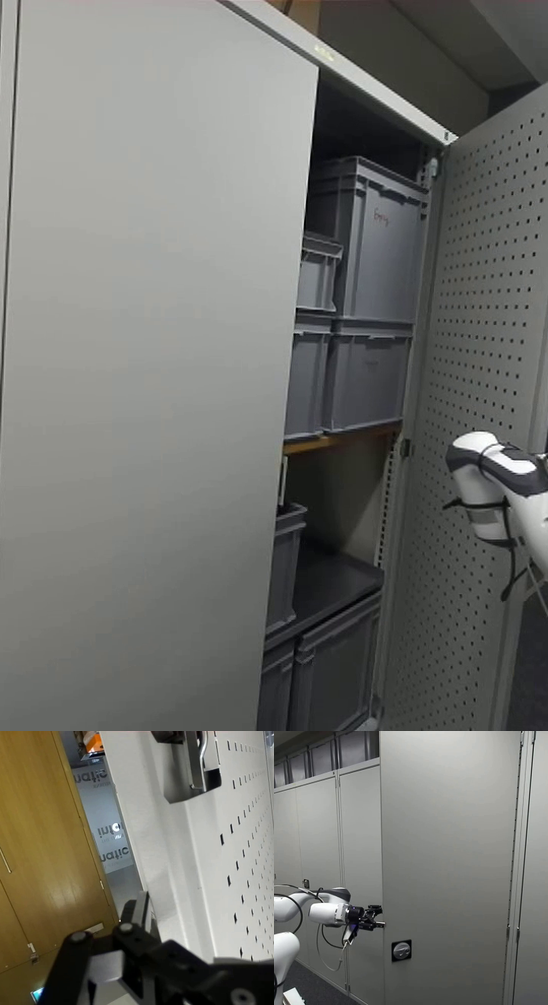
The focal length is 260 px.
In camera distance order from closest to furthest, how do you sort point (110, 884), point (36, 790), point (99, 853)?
point (36, 790), point (99, 853), point (110, 884)

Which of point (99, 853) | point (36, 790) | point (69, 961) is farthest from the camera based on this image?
point (99, 853)

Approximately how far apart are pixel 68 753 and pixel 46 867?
1.096 m

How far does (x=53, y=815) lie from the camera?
8.015 feet

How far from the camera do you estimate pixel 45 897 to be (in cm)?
252.2

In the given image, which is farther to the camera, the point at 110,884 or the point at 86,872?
the point at 110,884

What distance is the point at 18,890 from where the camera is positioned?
2.447 m

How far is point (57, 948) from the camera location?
8.604ft

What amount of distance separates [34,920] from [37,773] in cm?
131.0

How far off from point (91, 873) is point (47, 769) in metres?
0.991

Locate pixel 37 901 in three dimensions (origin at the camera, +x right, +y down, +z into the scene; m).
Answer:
(-0.894, 0.310, 2.505)

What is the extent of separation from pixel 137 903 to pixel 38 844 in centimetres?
245.7

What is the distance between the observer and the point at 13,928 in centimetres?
247.6

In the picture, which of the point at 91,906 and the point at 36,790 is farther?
the point at 91,906

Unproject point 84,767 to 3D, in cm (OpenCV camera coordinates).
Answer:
(-50.3, -100.0, 265.6)

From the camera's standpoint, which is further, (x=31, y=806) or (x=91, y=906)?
(x=91, y=906)

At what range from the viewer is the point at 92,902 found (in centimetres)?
266.2

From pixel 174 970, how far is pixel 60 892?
8.450ft

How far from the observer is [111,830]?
2.819 m

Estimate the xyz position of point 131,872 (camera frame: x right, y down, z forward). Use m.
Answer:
(-0.051, 0.054, 3.005)

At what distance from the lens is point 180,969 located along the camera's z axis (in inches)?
3.38

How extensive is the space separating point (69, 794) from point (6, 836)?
0.630 m

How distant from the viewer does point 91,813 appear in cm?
272.4
